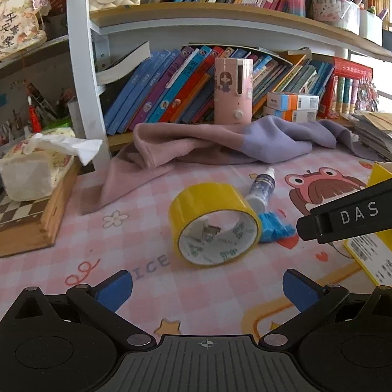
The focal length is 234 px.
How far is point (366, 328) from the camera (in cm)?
5.6
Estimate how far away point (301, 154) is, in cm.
46.5
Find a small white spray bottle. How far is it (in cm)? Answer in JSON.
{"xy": [262, 186], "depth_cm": 31.5}
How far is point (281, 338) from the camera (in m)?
0.060
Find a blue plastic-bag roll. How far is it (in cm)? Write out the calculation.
Pixel: (275, 229)
Edges: (276, 215), (278, 241)
Size in the image = √((278 - 276)² + (241 - 215)²) = 26 px
Real size ≈ 3.2 cm
Depth = focal length · real size / size in the image = 234 · 3.2 / 26 = 28.8 cm
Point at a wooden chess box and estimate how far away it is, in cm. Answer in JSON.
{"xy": [23, 225], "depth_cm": 24.0}
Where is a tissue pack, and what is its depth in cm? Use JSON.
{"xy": [36, 165], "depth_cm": 24.8}
